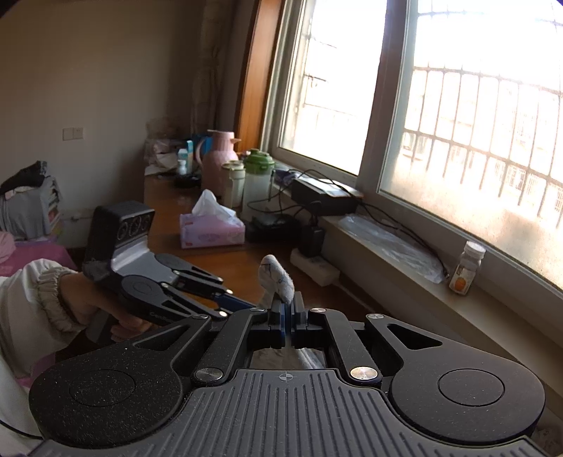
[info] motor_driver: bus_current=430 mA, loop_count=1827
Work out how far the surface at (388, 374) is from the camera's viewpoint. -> Measured from the camera, the surface at (388, 374) is 7 centimeters away.
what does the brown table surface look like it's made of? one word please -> wood
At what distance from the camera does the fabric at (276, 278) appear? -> The fabric at (276, 278) is at a depth of 12 centimeters.
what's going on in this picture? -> a black gripper reaches into a room with big bright windows, where a hand is holding a black device near a wooden table with a pink pitcher and other items on it.
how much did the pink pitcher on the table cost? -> i can't tell what the pink pitcher cost from a photo.
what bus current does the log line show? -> the log line shows a bus current of 430 mA.
